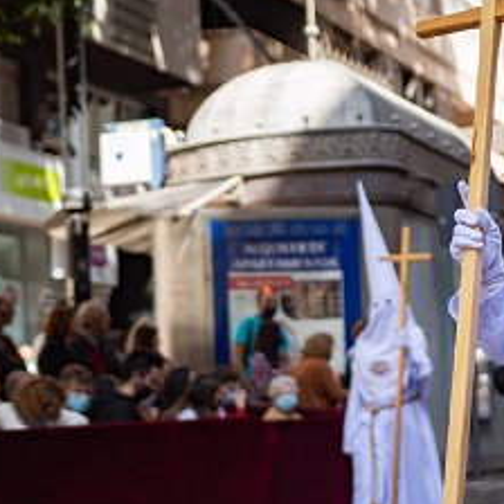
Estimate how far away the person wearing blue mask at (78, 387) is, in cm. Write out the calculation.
Edge pixels: (76, 364), (76, 413)
Actual size ≈ 31.5 cm
Size in the image = 413 − 364 = 49 px
Focal length ≈ 1690 px
Distance = focal length × actual size / size in the image = 1690 × 31.5 / 49 = 1086.4 cm
